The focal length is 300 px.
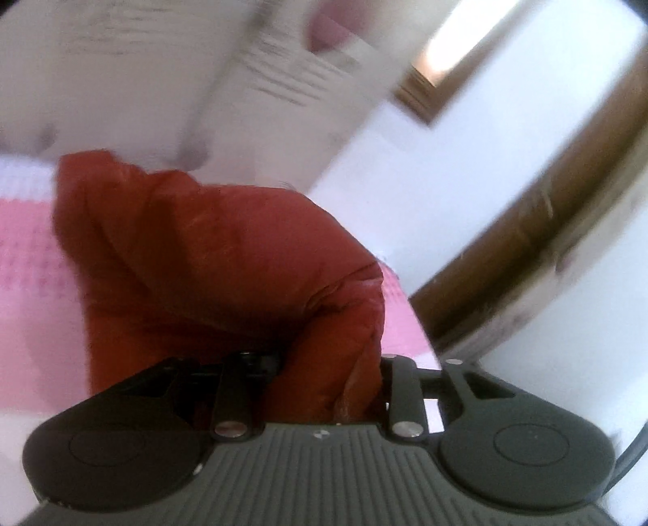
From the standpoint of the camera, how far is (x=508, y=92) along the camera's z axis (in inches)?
18.31

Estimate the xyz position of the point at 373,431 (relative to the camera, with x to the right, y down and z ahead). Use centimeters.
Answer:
(1.1, 3.5, 6.0)

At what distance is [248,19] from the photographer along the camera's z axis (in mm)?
267

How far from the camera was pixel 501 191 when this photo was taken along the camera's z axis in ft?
2.40

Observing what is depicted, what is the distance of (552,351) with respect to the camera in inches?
47.45

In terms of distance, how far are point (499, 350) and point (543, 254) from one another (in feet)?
2.21

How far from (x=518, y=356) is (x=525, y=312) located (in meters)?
0.35

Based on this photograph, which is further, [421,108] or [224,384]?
[421,108]

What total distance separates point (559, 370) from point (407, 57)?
1606 millimetres

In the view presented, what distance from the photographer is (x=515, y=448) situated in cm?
4.5

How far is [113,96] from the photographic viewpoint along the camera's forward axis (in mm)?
272

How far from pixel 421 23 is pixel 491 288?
3.824ft

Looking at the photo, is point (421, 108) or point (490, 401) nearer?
point (490, 401)

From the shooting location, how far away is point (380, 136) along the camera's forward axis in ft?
1.65

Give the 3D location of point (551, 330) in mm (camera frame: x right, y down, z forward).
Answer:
(1176, 302, 1217)

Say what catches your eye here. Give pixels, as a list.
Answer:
- pink bedsheet (36, 283)

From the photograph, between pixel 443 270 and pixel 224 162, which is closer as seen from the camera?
pixel 224 162

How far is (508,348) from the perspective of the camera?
1.42 meters
